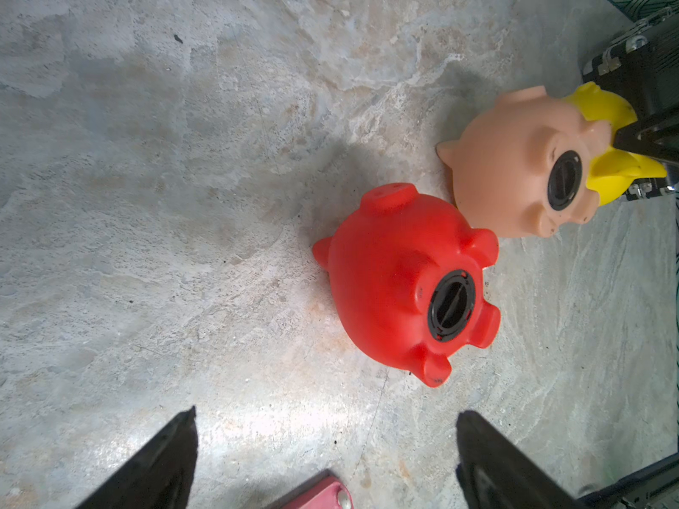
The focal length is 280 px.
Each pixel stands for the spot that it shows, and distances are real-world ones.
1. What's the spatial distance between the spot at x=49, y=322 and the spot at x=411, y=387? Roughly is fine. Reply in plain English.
~282 mm
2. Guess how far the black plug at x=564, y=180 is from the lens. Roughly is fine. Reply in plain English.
Estimated at 235 mm.
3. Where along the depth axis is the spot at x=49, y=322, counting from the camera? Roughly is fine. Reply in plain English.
Depth: 160 mm.
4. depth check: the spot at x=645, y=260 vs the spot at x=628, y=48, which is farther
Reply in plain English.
Looks like the spot at x=645, y=260.
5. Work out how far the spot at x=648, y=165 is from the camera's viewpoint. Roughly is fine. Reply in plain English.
Its depth is about 267 mm.
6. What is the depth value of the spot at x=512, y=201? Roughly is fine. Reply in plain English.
Somewhere near 246 mm.
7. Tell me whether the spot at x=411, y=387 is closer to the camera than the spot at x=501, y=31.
Yep.
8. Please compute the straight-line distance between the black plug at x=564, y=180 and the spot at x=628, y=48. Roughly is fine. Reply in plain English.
Roughly 335 mm in a straight line.
